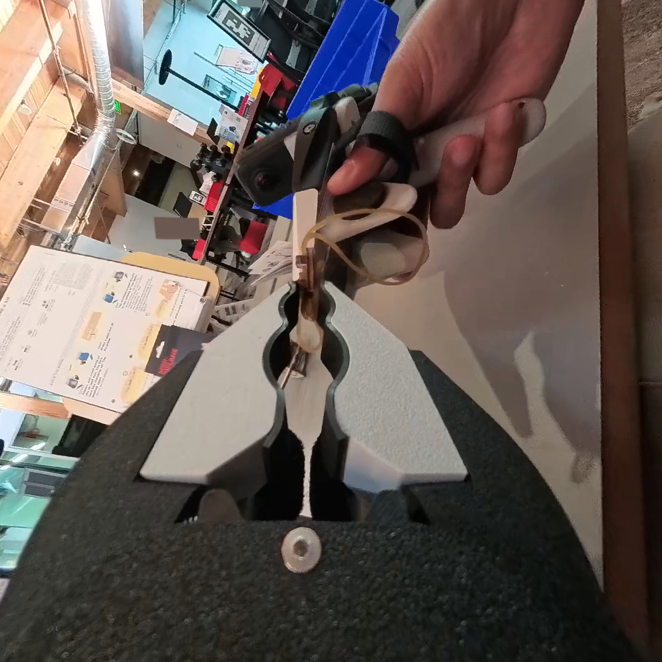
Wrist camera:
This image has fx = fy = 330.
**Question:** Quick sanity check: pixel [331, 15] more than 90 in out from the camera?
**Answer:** Yes

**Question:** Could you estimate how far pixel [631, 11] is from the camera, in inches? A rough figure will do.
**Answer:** 37 in

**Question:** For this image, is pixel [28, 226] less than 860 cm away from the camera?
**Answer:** Yes

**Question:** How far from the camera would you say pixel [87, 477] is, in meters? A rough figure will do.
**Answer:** 0.06 m

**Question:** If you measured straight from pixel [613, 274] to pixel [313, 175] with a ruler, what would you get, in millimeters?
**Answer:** 150 mm

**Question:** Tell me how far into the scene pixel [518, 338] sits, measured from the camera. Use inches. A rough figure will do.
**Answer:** 7 in

